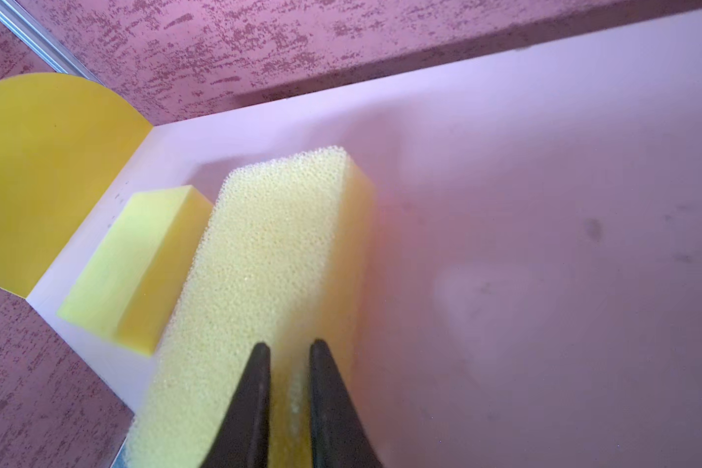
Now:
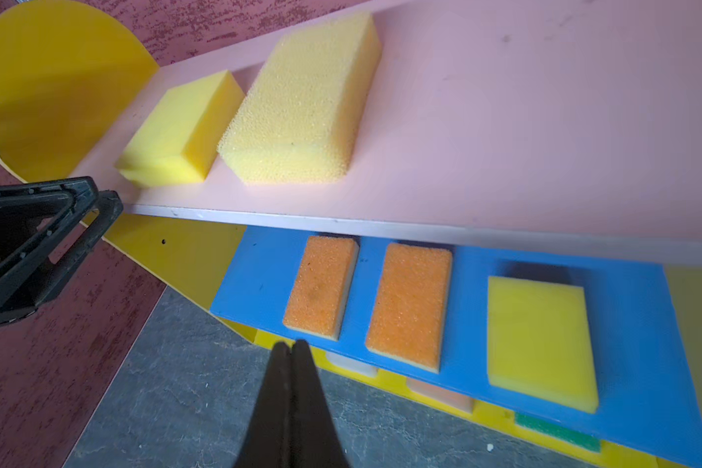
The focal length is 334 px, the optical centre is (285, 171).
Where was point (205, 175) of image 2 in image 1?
[153, 346]
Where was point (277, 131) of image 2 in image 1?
[210, 374]
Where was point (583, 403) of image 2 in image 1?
out of view
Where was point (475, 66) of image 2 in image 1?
[536, 278]
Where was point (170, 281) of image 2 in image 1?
hidden
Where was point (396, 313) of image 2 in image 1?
hidden
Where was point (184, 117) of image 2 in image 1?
[132, 259]
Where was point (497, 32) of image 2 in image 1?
[576, 205]
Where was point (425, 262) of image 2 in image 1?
hidden
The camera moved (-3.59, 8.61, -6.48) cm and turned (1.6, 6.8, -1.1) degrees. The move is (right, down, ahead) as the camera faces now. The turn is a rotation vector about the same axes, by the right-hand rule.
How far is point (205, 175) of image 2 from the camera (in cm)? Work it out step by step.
In image 1: (153, 346)
Lens distortion: small, but non-square pixels can throw off triangulation
Depth by eye ~ 22.6 cm
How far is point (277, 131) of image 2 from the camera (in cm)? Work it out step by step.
In image 1: (210, 374)
Lens distortion: small, but non-square pixels can throw off triangulation
Depth by eye ~ 17.2 cm
